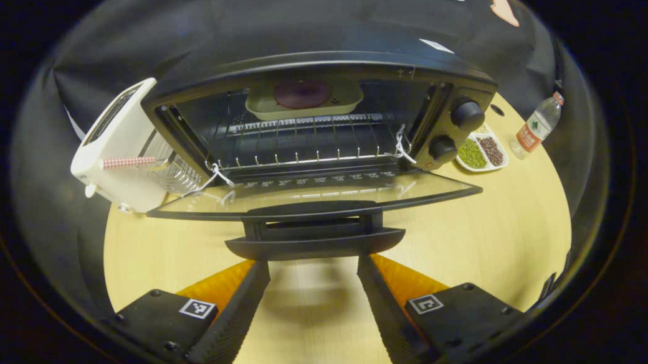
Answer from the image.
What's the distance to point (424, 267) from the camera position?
About 202 mm
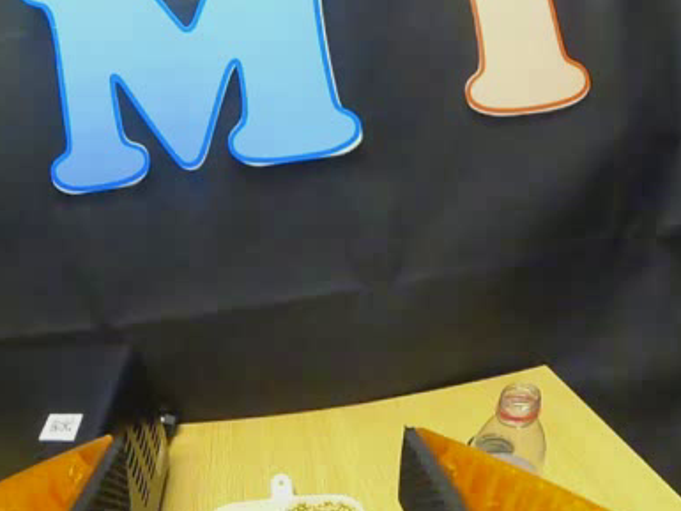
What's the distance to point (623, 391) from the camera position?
About 729 mm
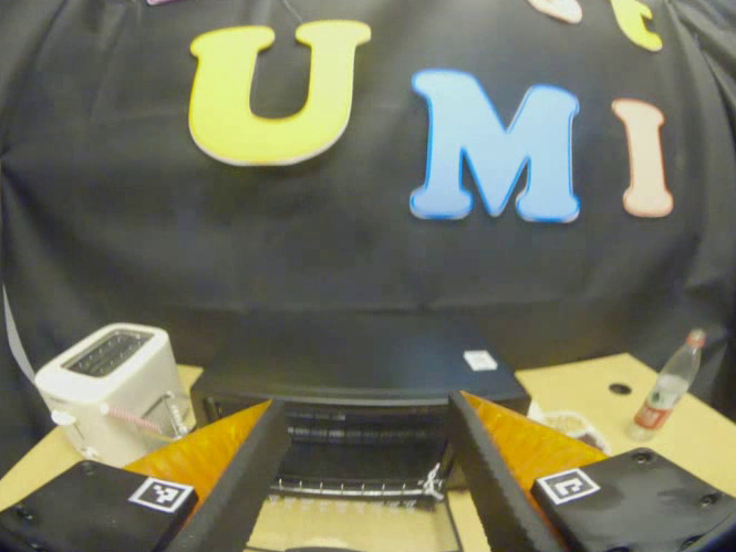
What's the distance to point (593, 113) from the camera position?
About 566 mm
